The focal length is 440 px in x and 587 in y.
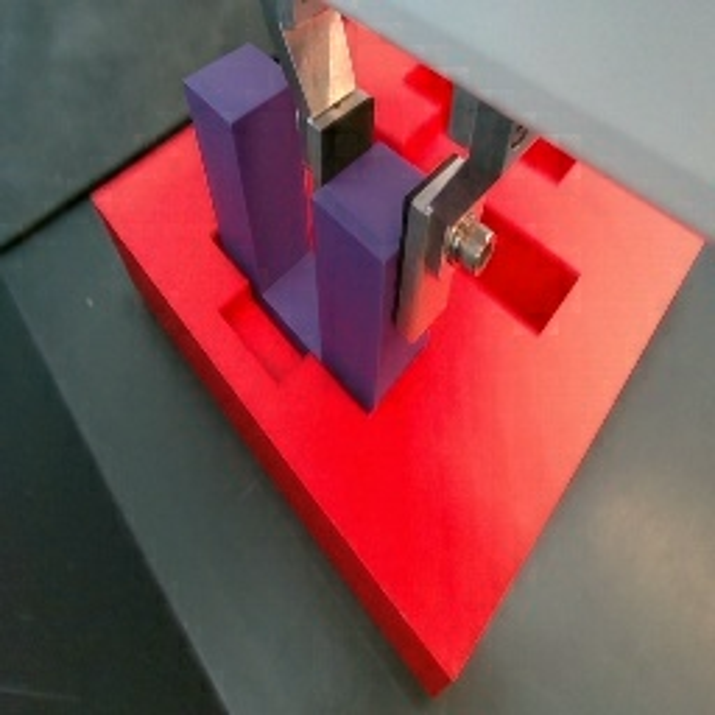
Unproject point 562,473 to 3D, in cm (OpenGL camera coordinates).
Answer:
(7.4, -2.9, -15.0)

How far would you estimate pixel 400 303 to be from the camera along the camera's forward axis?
129 mm

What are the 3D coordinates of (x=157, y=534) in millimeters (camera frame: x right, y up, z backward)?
(-88, -60, -199)

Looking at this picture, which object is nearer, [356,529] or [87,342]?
[356,529]

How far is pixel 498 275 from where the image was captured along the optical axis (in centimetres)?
22.5

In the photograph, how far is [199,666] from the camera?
0.573ft

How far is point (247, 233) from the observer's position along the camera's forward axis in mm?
182

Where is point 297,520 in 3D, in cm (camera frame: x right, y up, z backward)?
(-2.4, -5.5, -20.0)

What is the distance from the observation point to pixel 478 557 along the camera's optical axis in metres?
0.139

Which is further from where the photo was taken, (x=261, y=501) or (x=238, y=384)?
(x=261, y=501)

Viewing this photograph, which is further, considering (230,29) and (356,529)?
(230,29)

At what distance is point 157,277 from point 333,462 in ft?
0.347

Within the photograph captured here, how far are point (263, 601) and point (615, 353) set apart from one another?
16.2 cm

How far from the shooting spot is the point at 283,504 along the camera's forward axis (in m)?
0.204

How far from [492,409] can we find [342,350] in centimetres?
5.8

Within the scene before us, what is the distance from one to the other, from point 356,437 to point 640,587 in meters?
0.133

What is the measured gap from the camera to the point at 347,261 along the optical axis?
13.1cm

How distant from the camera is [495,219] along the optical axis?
209mm

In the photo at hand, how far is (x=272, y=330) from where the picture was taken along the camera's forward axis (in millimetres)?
194

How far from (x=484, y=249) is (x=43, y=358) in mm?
249

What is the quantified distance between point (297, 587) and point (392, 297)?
0.110m

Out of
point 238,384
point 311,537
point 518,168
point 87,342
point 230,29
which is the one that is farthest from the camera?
point 230,29

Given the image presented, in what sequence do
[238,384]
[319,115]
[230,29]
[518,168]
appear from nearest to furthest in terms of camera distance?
[319,115]
[238,384]
[518,168]
[230,29]
